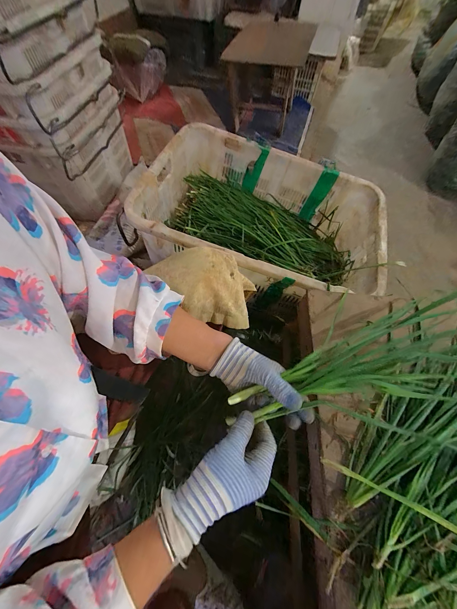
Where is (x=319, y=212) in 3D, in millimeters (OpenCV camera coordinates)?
(347, -351, 896)

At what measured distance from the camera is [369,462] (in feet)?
1.14

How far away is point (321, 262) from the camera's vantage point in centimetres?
81.6

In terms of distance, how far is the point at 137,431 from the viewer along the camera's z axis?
2.202 feet

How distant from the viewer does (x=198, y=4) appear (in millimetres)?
1711

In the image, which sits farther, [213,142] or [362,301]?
[213,142]

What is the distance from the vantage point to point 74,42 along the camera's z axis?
0.75 meters

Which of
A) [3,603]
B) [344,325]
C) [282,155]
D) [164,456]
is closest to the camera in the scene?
[3,603]

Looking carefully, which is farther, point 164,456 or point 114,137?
point 114,137

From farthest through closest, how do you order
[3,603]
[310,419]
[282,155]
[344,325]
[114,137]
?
[114,137] → [282,155] → [344,325] → [310,419] → [3,603]

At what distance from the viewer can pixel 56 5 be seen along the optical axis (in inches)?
26.33

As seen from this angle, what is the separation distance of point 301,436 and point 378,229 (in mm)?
626

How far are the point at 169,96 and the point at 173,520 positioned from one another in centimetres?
226.2

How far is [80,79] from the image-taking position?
2.606ft

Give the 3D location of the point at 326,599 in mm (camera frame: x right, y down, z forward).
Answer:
(127, 385, 305)

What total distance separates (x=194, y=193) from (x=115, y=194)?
0.49 meters

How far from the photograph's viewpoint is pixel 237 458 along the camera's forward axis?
0.27 m

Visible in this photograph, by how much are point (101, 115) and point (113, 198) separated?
30.1 centimetres

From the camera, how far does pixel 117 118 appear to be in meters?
1.01

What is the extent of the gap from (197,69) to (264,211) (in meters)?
1.87

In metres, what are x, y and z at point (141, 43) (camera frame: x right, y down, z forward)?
(-0.577, -1.724, 1.544)

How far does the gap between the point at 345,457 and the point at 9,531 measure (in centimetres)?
39.2

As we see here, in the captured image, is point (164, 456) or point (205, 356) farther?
point (164, 456)
